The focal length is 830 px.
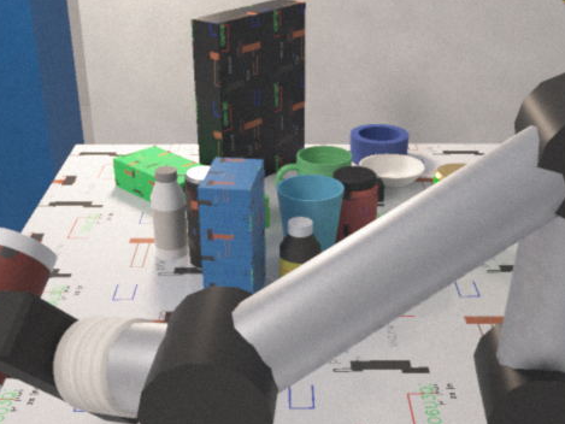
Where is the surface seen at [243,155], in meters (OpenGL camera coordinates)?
(-0.063, 0.091, -1.356)

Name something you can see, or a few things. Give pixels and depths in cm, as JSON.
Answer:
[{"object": "bowl", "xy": [394, 169], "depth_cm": 142.9}, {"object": "box", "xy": [251, 83], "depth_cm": 132.3}]

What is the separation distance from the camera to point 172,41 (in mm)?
1682

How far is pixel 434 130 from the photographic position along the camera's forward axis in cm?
176.2

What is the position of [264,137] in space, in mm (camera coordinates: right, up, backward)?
(-30, 124, -1386)

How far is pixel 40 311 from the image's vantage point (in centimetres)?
57.8

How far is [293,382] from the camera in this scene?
0.531 metres

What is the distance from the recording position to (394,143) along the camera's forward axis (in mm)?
1435

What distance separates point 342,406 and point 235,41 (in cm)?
63.4

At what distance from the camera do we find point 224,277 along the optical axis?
3.296ft

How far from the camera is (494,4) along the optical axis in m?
1.650

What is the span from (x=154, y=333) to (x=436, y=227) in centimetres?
19.8

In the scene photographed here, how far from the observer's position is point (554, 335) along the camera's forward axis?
0.609 m
